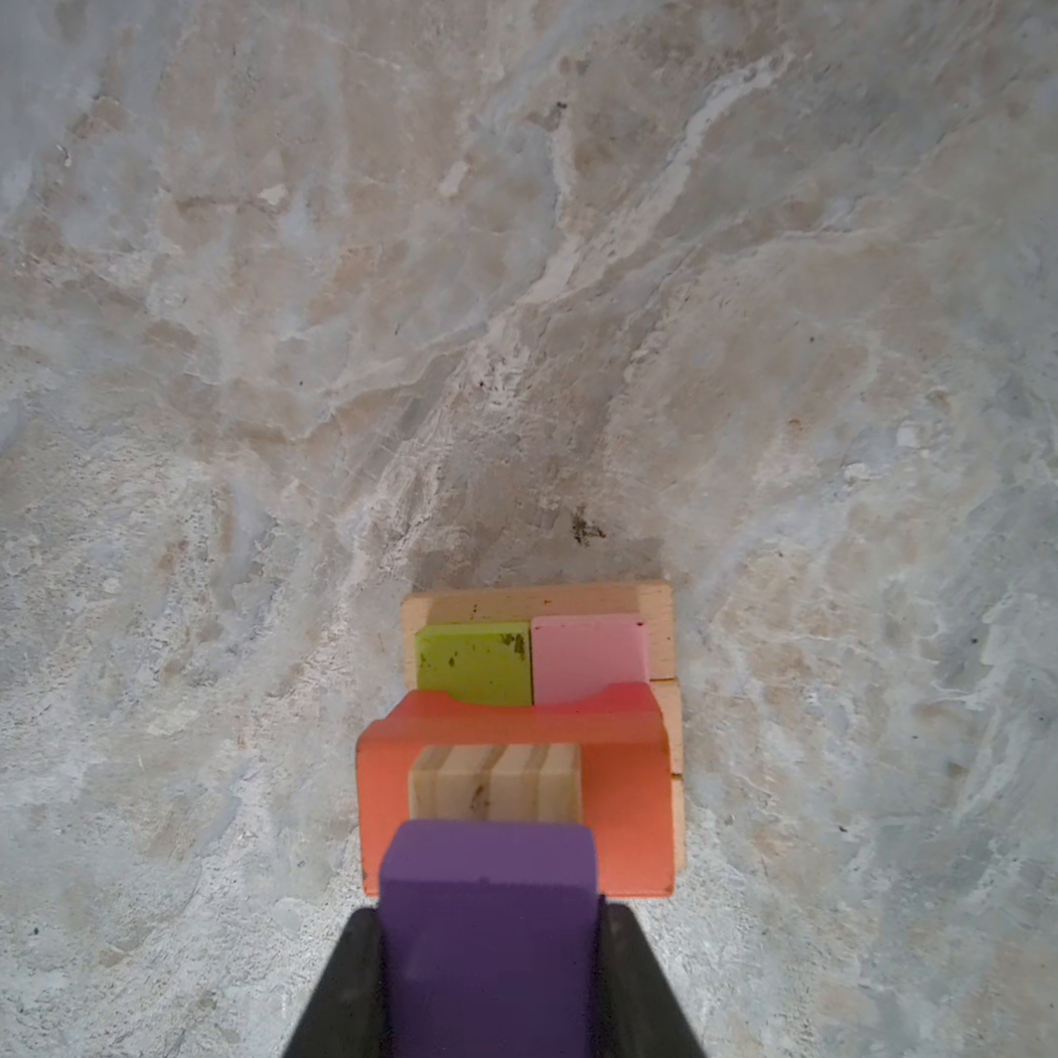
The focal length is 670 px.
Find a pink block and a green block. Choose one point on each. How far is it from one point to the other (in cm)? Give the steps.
Pink block: at (592, 649), depth ≈ 16.8 cm
Green block: at (473, 661), depth ≈ 17.0 cm
Gap across the image ≈ 3.0 cm
Depth gap = 17.0 − 16.8 = 0.2 cm
Distance = √(gap across the image² + depth gap²) = √(3.0² + 0.2²) = 3.0 cm
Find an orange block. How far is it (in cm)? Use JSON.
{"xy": [612, 723], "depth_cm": 13.1}
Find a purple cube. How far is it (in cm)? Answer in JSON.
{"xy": [486, 888], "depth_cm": 8.7}
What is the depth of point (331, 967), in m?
0.080
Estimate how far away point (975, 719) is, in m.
0.189
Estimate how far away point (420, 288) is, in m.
0.197
